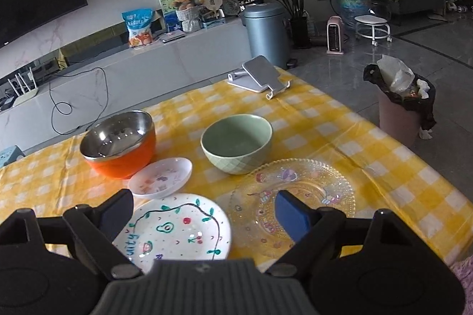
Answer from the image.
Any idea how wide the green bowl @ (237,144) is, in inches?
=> around 3.8 in
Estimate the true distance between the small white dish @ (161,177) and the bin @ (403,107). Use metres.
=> around 0.752 m
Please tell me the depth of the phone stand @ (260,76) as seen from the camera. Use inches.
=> around 20.7 in
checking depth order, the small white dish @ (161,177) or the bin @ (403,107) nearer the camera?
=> the small white dish
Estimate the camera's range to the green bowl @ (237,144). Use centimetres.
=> around 39.1 cm
